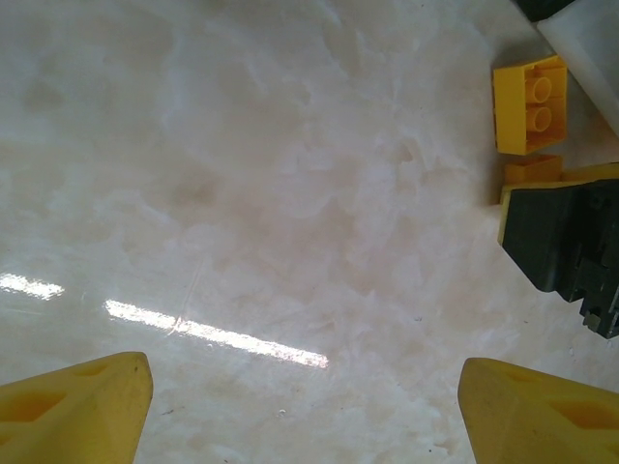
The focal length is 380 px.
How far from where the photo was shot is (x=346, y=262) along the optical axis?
220 mm

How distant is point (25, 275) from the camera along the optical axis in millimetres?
164

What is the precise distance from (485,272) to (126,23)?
0.25 metres

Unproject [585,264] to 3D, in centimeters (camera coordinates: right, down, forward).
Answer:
(12.7, 1.3, 16.8)

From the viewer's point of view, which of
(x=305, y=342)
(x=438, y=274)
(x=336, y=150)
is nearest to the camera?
(x=336, y=150)

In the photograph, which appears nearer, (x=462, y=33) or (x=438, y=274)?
(x=462, y=33)

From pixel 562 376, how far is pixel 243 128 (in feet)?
1.15

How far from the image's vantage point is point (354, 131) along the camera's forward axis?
19.8 centimetres

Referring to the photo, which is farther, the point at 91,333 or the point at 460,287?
the point at 460,287

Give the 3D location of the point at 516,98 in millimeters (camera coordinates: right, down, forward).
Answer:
(116, -74, 204)

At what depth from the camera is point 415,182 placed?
22.0 centimetres

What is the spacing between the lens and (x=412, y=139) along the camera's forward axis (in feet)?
0.69

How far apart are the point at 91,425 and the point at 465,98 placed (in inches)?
8.94

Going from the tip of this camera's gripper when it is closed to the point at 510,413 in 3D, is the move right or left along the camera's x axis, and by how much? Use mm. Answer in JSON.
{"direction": "right", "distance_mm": 39}

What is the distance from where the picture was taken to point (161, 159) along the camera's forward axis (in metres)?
0.17

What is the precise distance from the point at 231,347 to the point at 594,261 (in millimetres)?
181

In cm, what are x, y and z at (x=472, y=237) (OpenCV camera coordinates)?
(11.1, 0.1, 24.8)

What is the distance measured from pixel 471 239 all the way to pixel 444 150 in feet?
0.21

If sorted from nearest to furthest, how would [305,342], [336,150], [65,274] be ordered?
1. [65,274]
2. [336,150]
3. [305,342]

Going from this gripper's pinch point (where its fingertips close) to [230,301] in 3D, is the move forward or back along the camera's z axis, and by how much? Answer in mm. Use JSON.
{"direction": "forward", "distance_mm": 107}

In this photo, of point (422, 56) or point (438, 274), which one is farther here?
point (438, 274)

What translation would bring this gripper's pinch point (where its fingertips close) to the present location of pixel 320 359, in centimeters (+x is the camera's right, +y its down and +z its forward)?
(1.0, 4.2, 13.9)

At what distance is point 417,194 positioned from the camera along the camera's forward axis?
0.22 meters

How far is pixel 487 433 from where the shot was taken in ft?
0.27

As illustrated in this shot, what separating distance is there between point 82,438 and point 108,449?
1.1cm

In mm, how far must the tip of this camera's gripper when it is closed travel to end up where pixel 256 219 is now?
111

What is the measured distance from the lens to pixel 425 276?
0.799 feet
